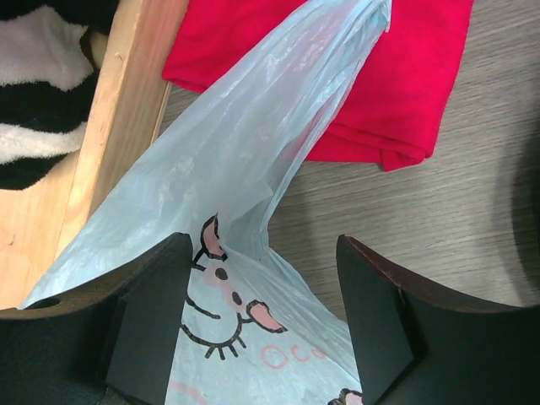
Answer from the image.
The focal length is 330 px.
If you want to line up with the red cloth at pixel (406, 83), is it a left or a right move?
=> right
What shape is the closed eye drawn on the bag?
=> It is a curved arc with short lashes.
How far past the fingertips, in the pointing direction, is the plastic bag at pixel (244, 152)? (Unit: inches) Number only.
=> 1.8
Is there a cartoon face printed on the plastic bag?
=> Yes, there is.
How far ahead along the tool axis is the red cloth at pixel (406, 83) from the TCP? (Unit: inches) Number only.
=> 3.6
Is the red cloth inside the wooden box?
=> No, it's outside it.
